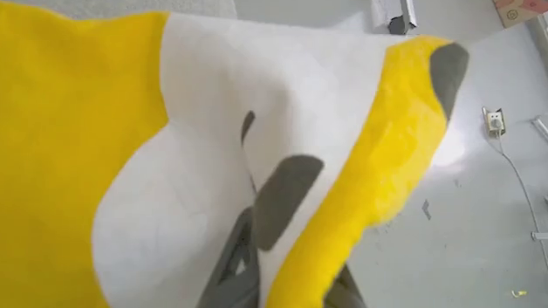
depth of point (513, 301)
Measure in m.
Answer: 1.7
I need to know which is nearer the camera, point (281, 1) or point (399, 15).
Answer: point (281, 1)
I need to know which of point (118, 106) and point (427, 287) is farther from the camera.
Answer: point (427, 287)
Compute the depth of point (400, 3) in camera coordinates. Measure in m.
Answer: 1.4
Let me know the depth of point (526, 248). Measure in m.
Answer: 2.0
